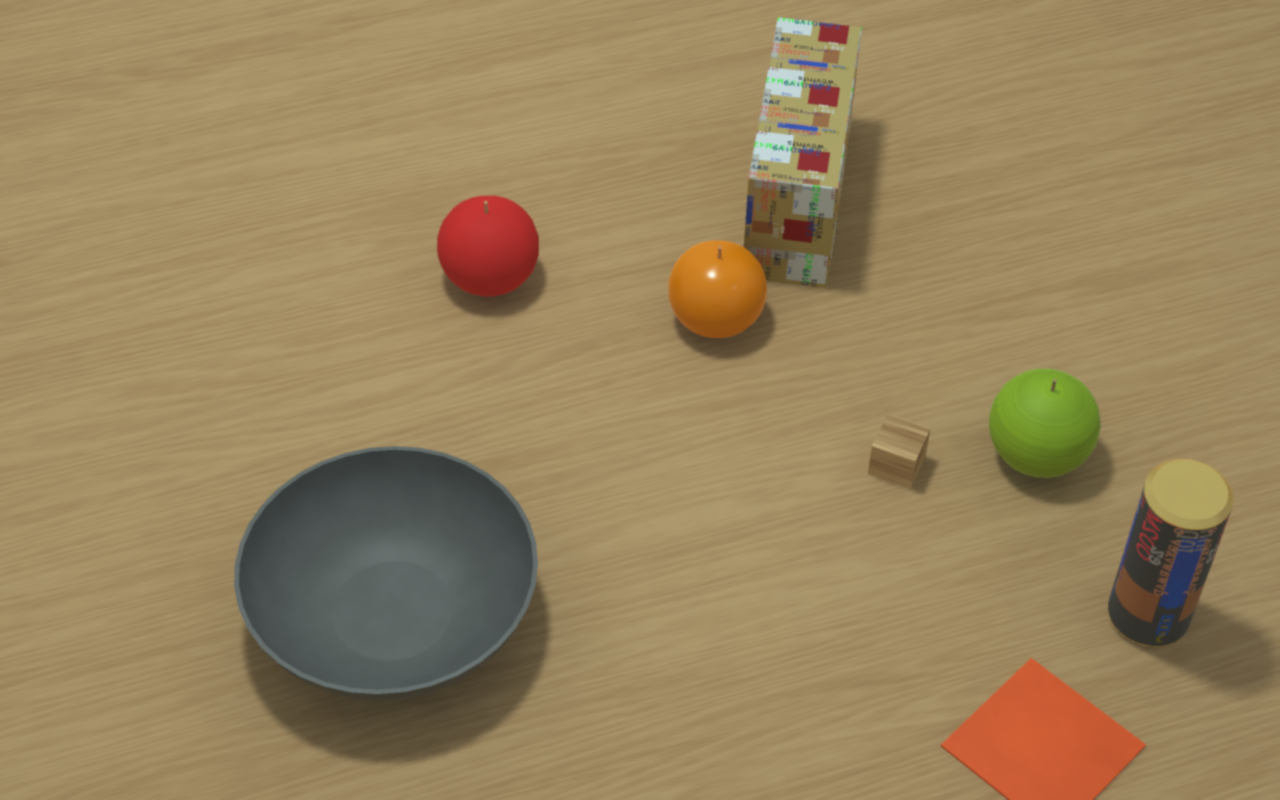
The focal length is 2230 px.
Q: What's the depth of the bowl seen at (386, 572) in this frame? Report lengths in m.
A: approximately 1.45 m
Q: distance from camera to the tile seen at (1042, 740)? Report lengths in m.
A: approximately 1.38 m
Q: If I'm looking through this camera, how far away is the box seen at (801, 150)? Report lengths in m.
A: approximately 1.56 m
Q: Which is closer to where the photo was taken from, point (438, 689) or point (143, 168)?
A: point (438, 689)
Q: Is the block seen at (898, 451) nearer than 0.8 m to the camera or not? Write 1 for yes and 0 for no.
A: 0
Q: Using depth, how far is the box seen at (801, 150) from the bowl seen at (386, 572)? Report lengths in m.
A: approximately 0.41 m
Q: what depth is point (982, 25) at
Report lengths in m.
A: approximately 1.80 m
